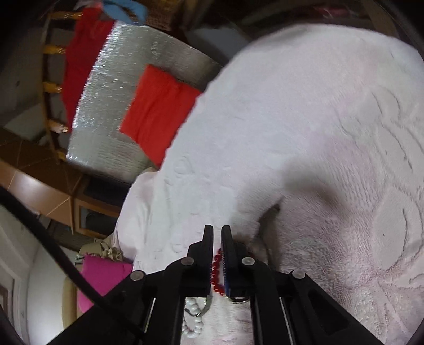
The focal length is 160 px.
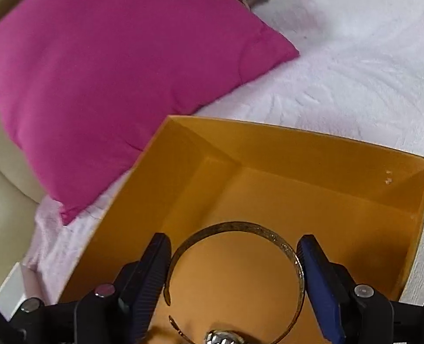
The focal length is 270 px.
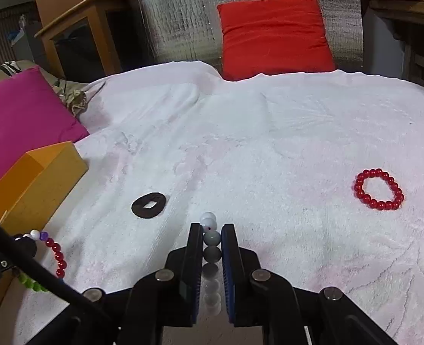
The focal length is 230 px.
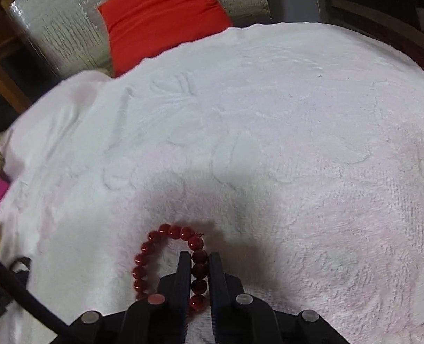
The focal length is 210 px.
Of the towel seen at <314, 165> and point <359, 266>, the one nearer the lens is point <359, 266>.
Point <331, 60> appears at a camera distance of 238 millimetres.
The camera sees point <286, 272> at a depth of 110 millimetres.
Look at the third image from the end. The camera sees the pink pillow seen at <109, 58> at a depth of 266 millimetres.
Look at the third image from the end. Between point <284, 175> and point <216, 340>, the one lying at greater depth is point <284, 175>.
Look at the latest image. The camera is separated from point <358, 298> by 86 millimetres.
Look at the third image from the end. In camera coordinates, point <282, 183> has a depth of 201 millimetres.
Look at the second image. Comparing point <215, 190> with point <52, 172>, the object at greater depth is point <52, 172>.
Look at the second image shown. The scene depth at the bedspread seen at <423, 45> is 212 millimetres.
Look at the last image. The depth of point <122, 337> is 45 millimetres.
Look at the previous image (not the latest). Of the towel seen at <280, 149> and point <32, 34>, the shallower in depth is the towel seen at <280, 149>.
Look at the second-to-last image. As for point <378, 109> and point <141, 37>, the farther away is point <141, 37>.
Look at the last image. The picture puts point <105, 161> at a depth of 223 millimetres.
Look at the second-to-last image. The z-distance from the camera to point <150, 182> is 320 millimetres.
